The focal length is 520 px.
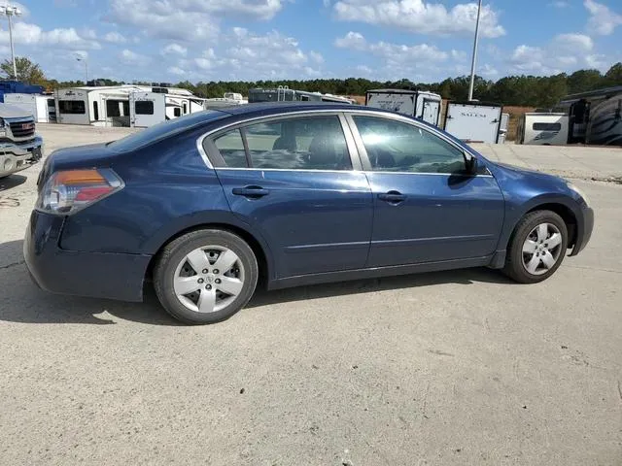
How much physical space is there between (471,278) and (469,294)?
1.52 ft

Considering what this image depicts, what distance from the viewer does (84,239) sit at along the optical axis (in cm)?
329

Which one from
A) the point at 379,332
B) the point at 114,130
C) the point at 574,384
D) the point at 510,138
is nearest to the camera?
the point at 574,384

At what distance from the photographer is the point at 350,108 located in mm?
4016

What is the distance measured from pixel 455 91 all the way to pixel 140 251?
7842 centimetres

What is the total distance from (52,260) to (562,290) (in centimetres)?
413

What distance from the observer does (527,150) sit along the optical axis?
65.2 feet

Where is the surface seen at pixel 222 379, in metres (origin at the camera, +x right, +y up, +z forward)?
(-0.52, -0.85, 3.01)

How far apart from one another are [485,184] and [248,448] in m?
2.92

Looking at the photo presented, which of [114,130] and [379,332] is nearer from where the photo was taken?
[379,332]

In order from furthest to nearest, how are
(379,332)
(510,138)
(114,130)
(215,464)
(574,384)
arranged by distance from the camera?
(510,138), (114,130), (379,332), (574,384), (215,464)

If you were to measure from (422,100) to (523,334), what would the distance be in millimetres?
22488

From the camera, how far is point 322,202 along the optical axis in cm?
374

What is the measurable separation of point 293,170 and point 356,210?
558mm

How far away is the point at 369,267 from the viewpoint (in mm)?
4078

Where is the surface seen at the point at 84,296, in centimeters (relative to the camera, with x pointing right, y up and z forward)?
(-160, -45, 364)

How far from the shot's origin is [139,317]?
12.3 ft

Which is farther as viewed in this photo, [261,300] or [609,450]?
[261,300]

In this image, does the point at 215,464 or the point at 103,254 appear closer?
the point at 215,464

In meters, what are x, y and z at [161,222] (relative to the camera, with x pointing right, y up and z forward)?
(-0.97, 0.07, 3.35)

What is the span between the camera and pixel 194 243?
3.46 m

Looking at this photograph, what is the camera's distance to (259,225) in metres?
3.59

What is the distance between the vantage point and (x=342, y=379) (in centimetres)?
306
